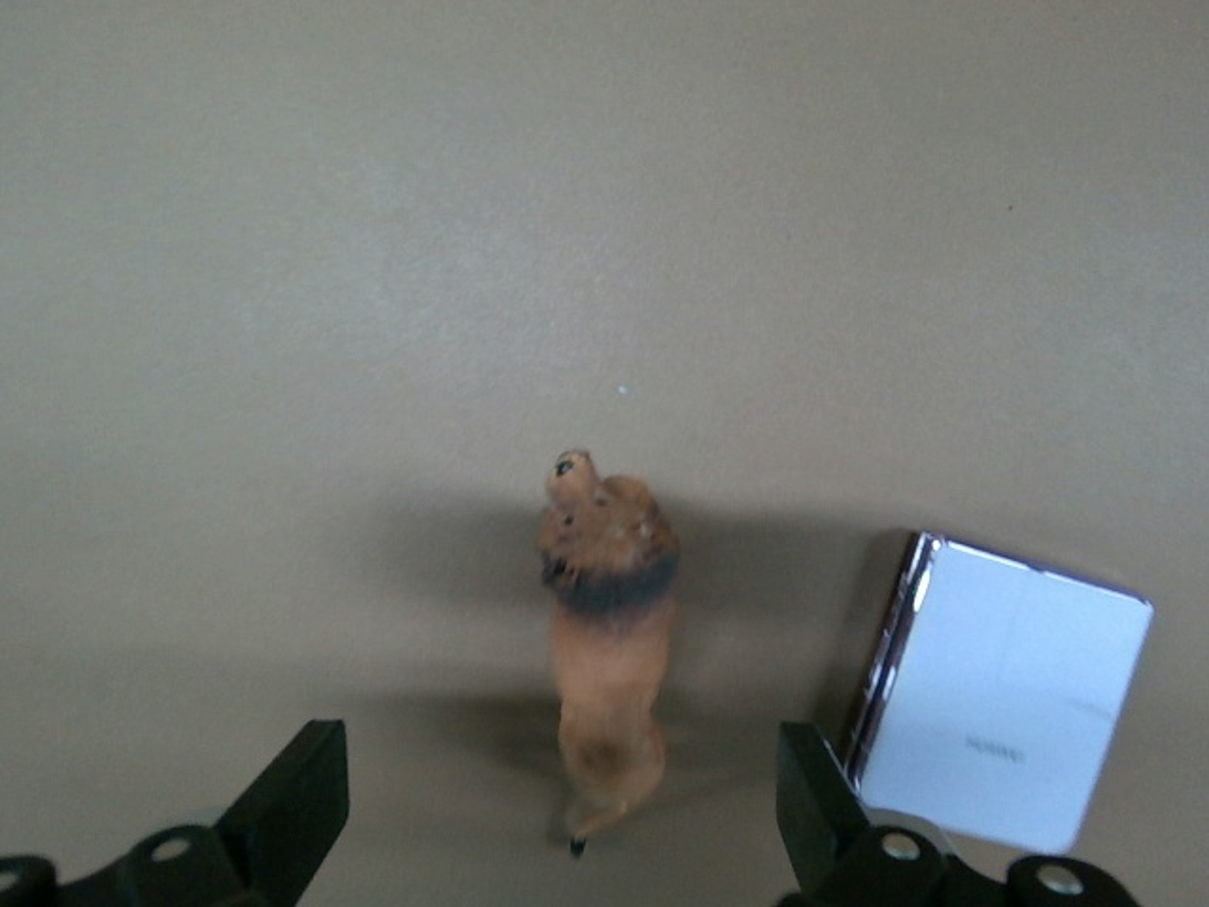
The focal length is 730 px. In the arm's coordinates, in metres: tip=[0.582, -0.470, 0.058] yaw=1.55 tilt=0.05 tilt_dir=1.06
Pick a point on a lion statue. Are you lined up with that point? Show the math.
Lion statue: pixel (605, 652)
Where the gripper would land: (565, 708)
Gap right in the image ≈ 0.010 m
Gap up in the image ≈ 0.017 m
Image right, in the arm's axes = (cos(yaw), sin(yaw)) = (cos(1.55), sin(1.55)) = (0.021, 1.000)
Image up, in the arm's axes = (-sin(yaw), cos(yaw)) = (-1.000, 0.021)
Move = gap right · image right + gap up · image up = 0.010 · (0.021, 1.000) + 0.017 · (-1.000, 0.021) = (-0.017, 0.010) m
Goal = tip + move = (0.582, -0.470) + (-0.017, 0.010) = (0.565, -0.460) m
Distance to move = √((-0.017)² + 0.010²) = 0.01972 m
Lined up (within 0.02 m)? 0.01972 < 0.02, so yes
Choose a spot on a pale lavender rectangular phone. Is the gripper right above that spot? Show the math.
Pale lavender rectangular phone: pixel (998, 692)
Where the gripper would land: (565, 708)
Gap right in the image ≈ 0.134 m
Gap up in the image ≈ -0.020 m (measured parallel to the ground, though from here the point appears above the landing spot)
Image right, in the arm's axes = (cos(yaw), sin(yaw)) = (cos(1.55), sin(1.55)) = (0.021, 1.000)
Image up, in the arm's axes = (-sin(yaw), cos(yaw)) = (-1.000, 0.021)
Move = gap right · image right + gap up · image up = 0.134 · (0.021, 1.000) + (-0.020) · (-1.000, 0.021) = (0.023, 0.134) m
Goal = tip + move = (0.582, -0.470) + (0.023, 0.134) = (0.605, -0.336) m
Distance to move = √(0.023² + 0.134²) = 0.136 m
Lined up (within 0.02 m)? 0.136 ≥ 0.02, so no
